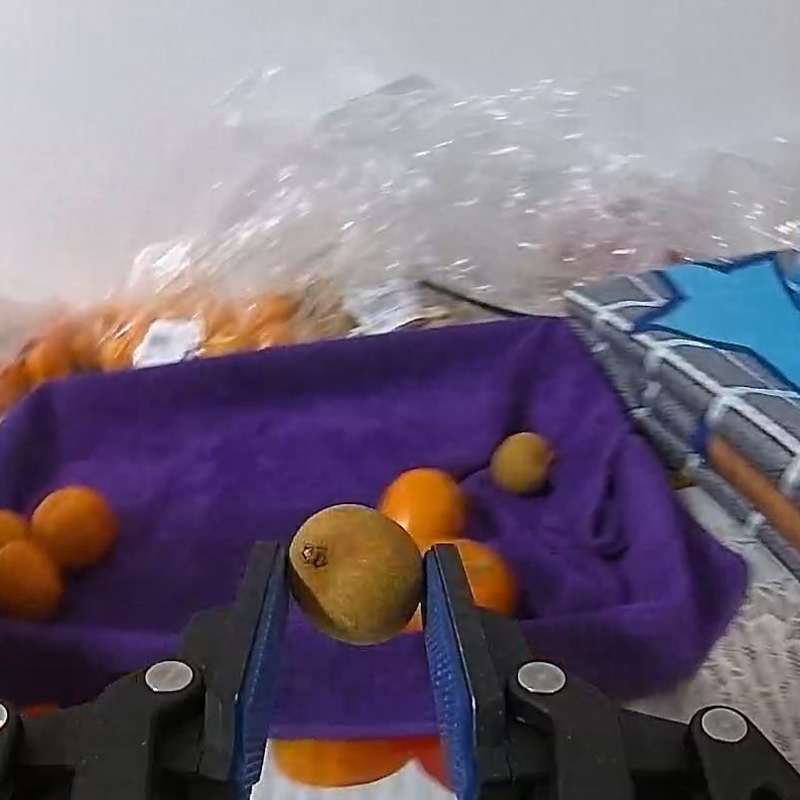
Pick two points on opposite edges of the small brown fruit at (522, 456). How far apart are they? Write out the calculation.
Real size ≈ 2.7 cm
Edges: (511, 493), (531, 431)
Size in pixels = √((531 − 511)² + (493 − 431)²) = 65 px
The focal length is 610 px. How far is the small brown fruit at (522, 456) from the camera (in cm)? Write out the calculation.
Distance = focal length × real size / size in pixels = 610 × 2.7 / 65 = 25.3 cm
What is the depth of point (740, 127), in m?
0.402
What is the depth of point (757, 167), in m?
0.402
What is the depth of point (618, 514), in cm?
19.8
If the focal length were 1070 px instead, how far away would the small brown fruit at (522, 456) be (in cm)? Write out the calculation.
Distance = focal length × real size / size in pixels = 1070 × 2.7 / 65 = 44.4 cm
